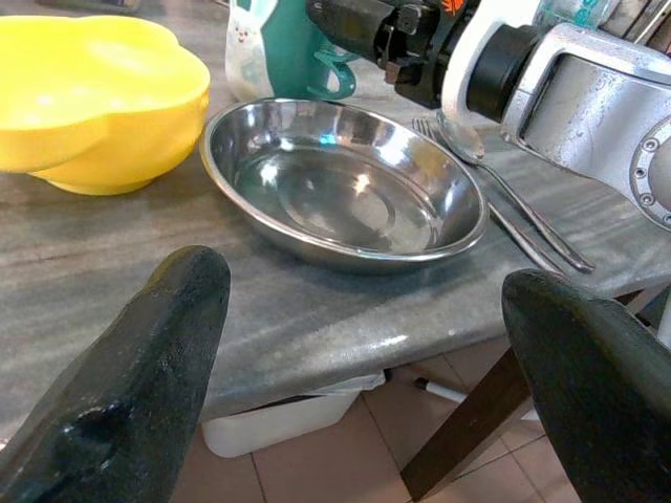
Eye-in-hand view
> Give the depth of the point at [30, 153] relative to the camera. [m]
It's 0.148 metres away.
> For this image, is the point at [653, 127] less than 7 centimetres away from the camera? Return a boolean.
False
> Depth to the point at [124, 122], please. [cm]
Its depth is about 16.8 centimetres.
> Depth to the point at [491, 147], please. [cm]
About 39.0 centimetres from the camera.
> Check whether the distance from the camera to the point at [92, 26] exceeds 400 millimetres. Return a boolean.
False
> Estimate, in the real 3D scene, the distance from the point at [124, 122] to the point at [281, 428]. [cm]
roughly 76.9 centimetres
